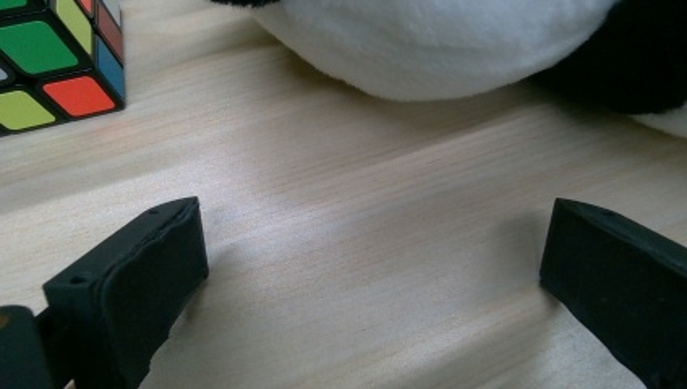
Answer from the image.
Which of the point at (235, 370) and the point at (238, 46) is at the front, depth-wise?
the point at (235, 370)
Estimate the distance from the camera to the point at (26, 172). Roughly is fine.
11 cm
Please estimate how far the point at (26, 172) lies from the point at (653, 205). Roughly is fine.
20 cm
